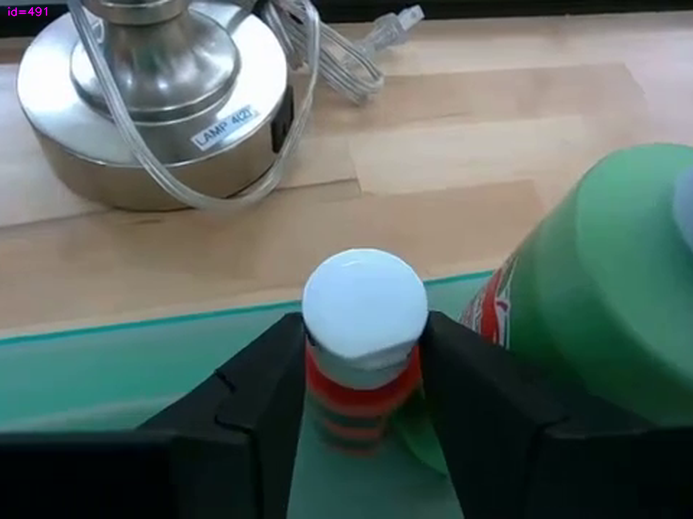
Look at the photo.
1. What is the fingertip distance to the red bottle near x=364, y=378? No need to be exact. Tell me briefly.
The red bottle near x=364, y=378 is located 1 centimetre from the end effector's fingertips.
